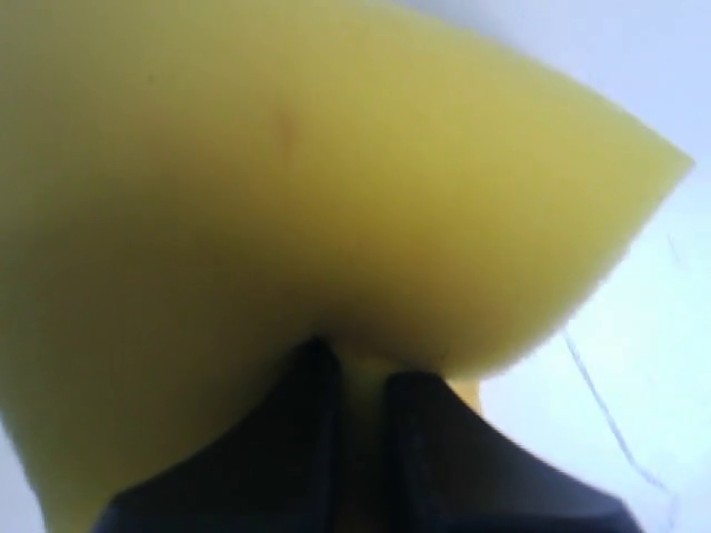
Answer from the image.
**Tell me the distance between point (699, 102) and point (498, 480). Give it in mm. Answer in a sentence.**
The distance separating point (699, 102) and point (498, 480) is roughly 101mm.

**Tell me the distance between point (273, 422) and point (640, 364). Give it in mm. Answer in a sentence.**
The distance separating point (273, 422) and point (640, 364) is roughly 103mm.

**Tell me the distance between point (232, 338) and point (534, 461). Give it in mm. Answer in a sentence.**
The distance separating point (232, 338) and point (534, 461) is roughly 82mm.

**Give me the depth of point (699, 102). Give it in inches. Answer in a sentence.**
Seen from the camera, point (699, 102) lies at a depth of 4.7in.

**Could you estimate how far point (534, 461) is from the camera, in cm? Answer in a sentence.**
The distance between the lens and point (534, 461) is 6.8cm.

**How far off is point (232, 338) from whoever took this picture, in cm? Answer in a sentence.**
Point (232, 338) sits 13.2cm from the camera.

